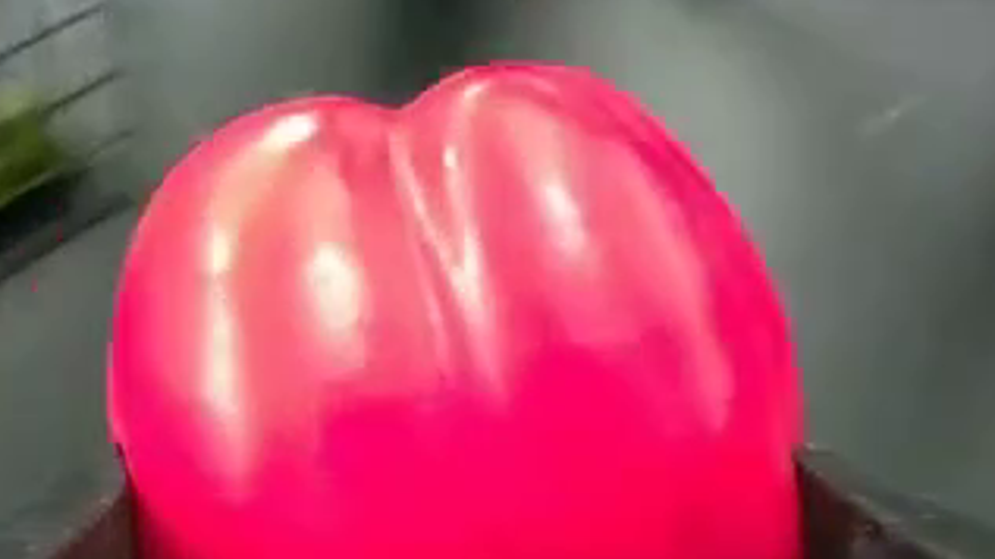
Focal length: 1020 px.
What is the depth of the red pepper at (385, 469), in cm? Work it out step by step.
Actual size ≈ 6.2 cm
Edge pixels: (131, 473), (790, 463)
Size in the image = √((790 - 131)² + (473 - 463)²) = 659 px
Distance from the camera = focal length × actual size / size in the image = 1020 × 6.2 / 659 = 9.6 cm
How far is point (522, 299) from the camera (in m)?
0.088
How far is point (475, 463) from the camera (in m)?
0.086
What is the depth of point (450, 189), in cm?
9.3
